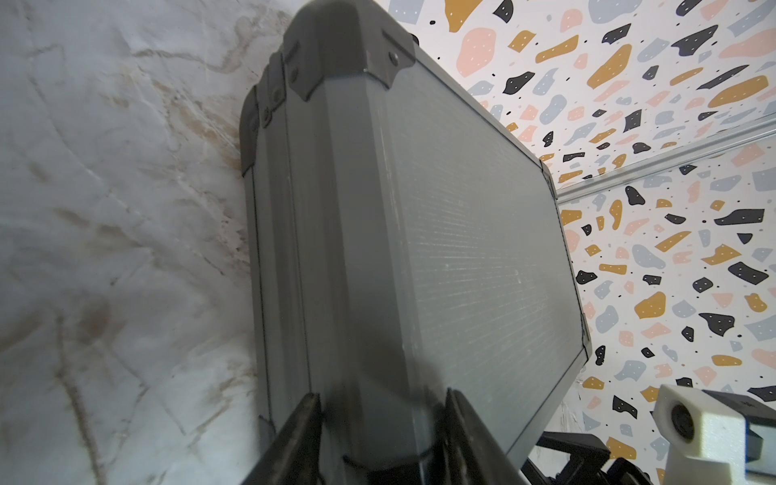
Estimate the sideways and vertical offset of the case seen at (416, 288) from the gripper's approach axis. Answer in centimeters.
right: 1.1 cm, up: 3.8 cm
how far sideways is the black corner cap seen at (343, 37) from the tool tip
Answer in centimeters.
left: 1.4 cm
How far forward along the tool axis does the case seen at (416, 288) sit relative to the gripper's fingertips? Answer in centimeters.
roughly 1.1 cm
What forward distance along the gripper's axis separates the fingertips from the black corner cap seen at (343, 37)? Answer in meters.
roughly 0.057 m
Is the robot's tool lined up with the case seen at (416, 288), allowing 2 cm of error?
nope
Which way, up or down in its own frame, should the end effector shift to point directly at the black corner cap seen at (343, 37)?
up
